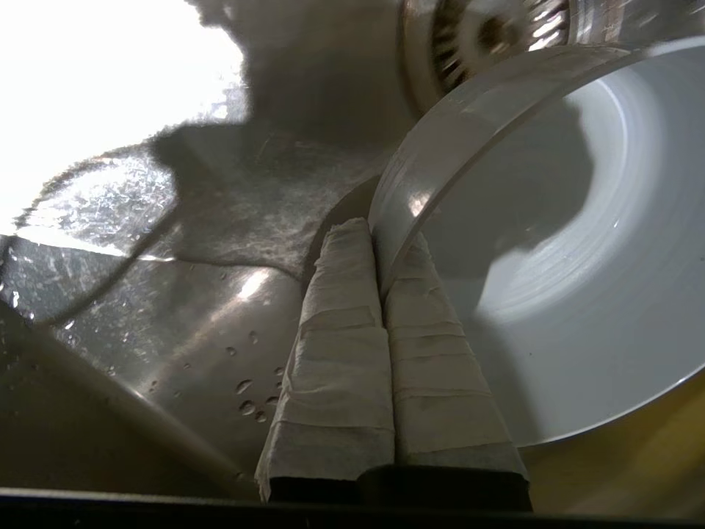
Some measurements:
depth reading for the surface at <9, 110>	20.1 centimeters
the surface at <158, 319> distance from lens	26.7 centimeters
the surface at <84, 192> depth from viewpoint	22.6 centimeters
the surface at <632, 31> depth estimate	26.2 centimeters
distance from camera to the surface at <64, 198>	22.5 centimeters
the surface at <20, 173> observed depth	21.2 centimeters
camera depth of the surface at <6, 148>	20.6 centimeters
